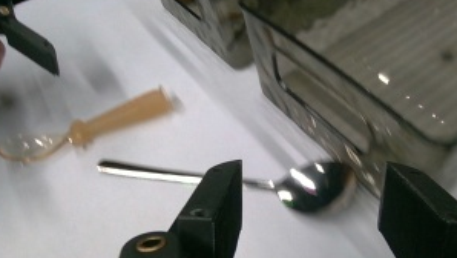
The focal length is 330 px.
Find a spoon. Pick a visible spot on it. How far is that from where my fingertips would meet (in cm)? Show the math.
Where the fingertips would meet: at (305, 180), depth: about 11.2 cm
Spoon: at (25, 148), depth: about 26.7 cm
Forward = object depth - fingertip depth = 26.7 - 11.2 = 15.5 cm
Right of the fingertips: about -21.3 cm
Down from the fingertips: about -1.7 cm
Straight-line distance = sqrt(forward^2 + right^2 + down^2) = sqrt(15.5^2 + (-21.3)^2 + (-1.7)^2) = 26.4 cm
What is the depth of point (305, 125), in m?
0.224
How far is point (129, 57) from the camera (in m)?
0.316
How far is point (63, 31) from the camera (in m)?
0.359
